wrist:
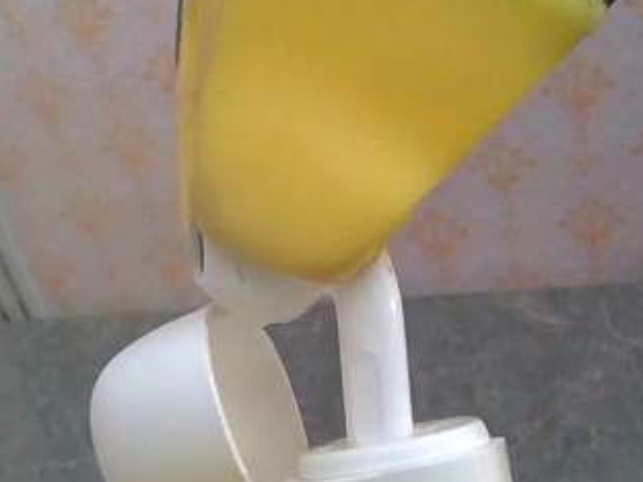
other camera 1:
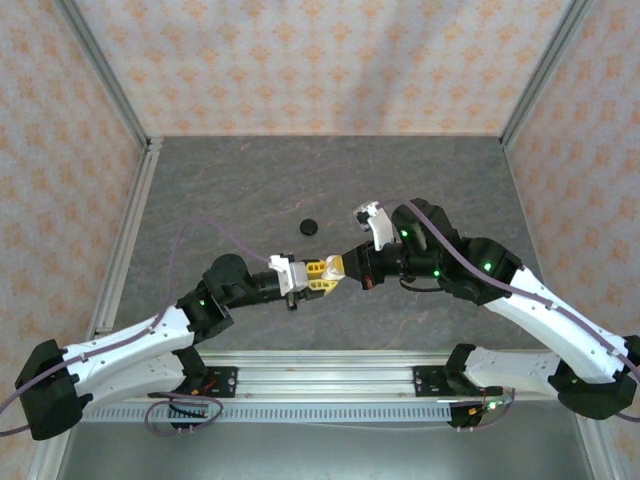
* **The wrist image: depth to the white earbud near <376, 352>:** 7.4 cm.
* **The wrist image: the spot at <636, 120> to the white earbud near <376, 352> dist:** 63.9 cm.
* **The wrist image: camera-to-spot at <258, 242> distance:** 7.5 cm.
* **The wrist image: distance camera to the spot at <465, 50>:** 6.7 cm.
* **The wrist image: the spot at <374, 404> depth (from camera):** 7.2 cm.
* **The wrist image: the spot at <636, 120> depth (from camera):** 64.9 cm.
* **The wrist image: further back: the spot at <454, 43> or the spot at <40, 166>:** The spot at <40, 166>.
